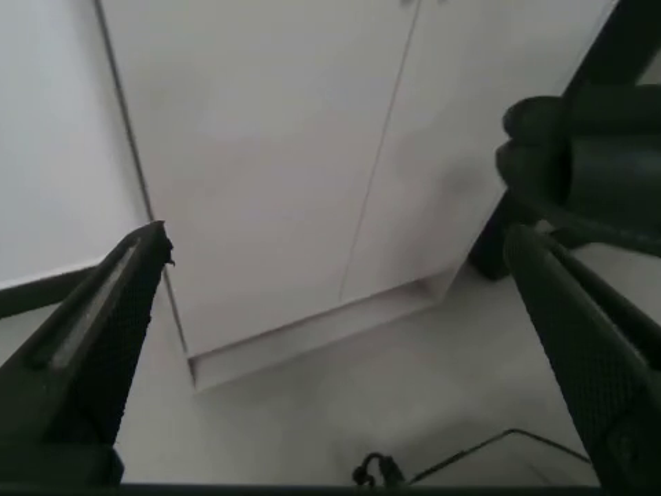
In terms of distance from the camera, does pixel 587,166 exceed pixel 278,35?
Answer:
No.
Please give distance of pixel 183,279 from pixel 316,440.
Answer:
About 16.7 inches apart.
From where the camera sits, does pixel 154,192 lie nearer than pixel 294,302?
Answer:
Yes.
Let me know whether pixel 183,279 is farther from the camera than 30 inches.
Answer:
No.
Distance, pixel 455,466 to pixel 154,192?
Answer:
About 27.7 inches apart.
